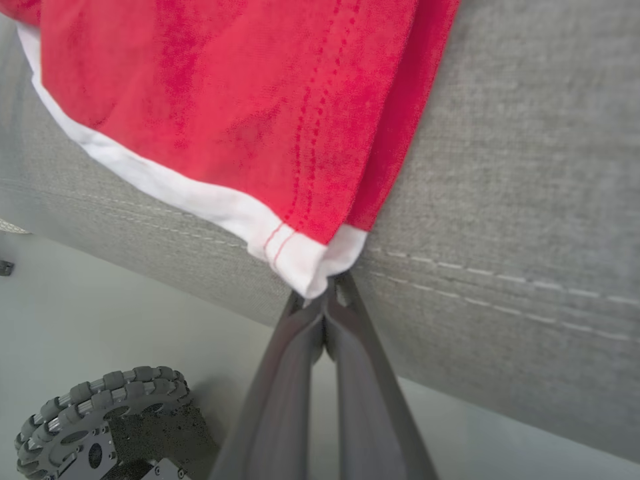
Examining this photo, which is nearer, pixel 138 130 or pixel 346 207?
pixel 346 207

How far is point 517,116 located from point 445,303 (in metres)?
0.045

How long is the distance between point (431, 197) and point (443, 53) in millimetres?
31

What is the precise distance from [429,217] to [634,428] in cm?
6.8

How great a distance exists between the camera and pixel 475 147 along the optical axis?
0.073m

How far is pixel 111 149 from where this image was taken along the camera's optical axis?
12.1 centimetres

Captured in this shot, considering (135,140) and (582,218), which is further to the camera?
(135,140)

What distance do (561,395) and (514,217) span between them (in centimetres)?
4.7

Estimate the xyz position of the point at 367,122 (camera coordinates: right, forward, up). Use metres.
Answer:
(0.011, 0.074, 0.026)

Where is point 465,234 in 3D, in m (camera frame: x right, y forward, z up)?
(0.033, 0.076, 0.001)

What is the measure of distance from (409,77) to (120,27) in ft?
0.367

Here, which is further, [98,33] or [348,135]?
[98,33]

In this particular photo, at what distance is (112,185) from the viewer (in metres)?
0.145

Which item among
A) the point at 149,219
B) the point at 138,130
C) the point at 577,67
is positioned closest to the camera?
the point at 577,67

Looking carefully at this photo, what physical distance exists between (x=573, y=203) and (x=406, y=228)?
0.109 feet

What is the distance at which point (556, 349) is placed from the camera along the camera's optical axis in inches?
2.90

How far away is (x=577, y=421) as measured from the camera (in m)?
0.083

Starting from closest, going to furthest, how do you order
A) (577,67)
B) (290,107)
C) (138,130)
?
(577,67) < (290,107) < (138,130)

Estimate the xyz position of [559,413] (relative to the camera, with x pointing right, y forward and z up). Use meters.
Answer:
(0.061, 0.083, -0.044)

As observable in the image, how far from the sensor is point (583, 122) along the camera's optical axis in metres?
0.062

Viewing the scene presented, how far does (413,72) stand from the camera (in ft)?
0.238

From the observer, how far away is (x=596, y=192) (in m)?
0.063

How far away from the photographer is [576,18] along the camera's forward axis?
0.062 metres
